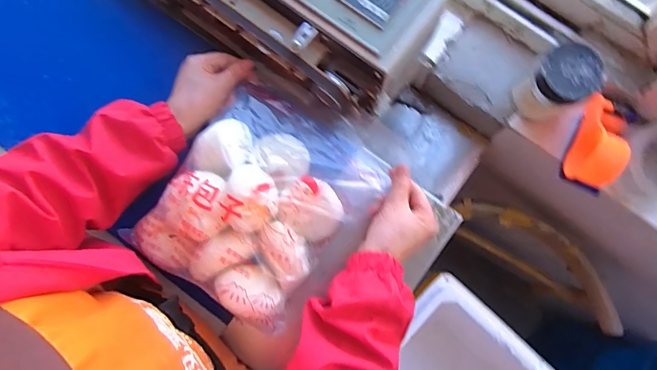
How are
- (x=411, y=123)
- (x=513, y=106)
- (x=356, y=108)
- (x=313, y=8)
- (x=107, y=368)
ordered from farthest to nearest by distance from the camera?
(x=411, y=123) > (x=513, y=106) > (x=356, y=108) > (x=313, y=8) > (x=107, y=368)

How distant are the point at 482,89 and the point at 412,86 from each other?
0.12 metres

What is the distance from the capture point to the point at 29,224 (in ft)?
1.23

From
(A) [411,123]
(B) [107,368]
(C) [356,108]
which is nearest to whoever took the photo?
(B) [107,368]

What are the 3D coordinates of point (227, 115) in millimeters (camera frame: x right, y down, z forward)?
(-120, -82, 486)

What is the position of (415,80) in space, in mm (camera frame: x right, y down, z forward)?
(145, -174, 682)

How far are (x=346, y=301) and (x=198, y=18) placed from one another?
468 mm

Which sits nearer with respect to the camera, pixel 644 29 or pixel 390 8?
pixel 390 8

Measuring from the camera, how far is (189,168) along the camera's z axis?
463mm

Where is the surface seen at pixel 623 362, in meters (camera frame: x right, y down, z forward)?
(0.699, 0.421, 0.968)

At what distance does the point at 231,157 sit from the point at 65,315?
0.750 feet

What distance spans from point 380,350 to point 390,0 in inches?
14.50

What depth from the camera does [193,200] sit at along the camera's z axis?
435 mm

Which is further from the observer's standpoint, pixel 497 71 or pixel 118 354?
pixel 497 71

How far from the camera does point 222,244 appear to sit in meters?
0.44

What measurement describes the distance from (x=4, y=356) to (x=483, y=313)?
672mm

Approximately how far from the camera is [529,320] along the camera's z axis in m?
1.15

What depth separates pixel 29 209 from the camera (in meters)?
0.38

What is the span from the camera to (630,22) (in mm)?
586

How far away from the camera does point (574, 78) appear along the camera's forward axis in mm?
540

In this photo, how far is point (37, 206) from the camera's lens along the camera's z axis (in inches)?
15.24

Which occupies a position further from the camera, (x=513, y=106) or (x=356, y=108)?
(x=513, y=106)

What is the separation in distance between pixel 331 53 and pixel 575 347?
1030 mm
